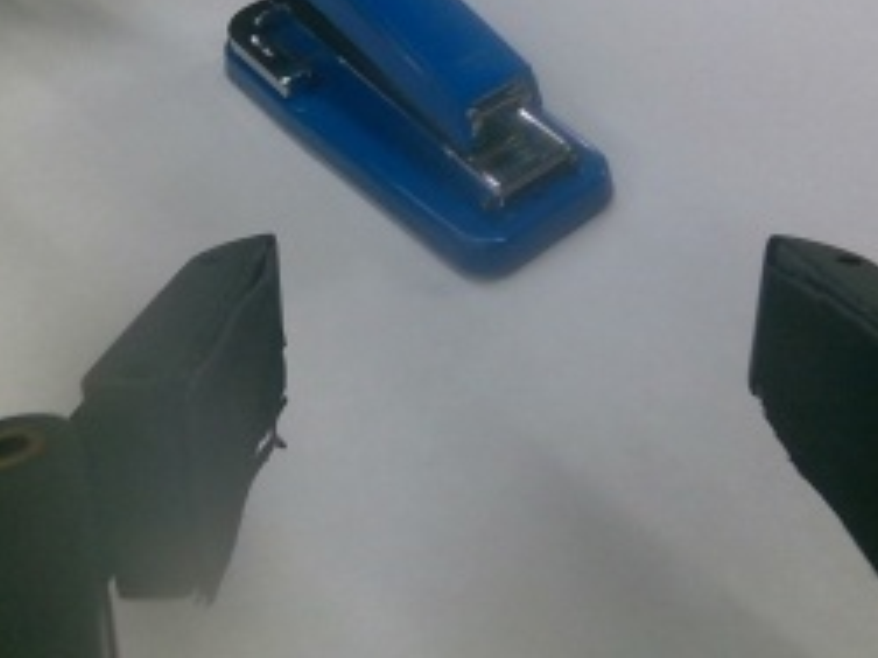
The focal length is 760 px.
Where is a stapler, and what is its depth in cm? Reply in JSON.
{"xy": [407, 57], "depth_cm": 18.1}
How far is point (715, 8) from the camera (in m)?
0.26
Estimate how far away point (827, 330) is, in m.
0.08
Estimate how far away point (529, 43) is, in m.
0.25
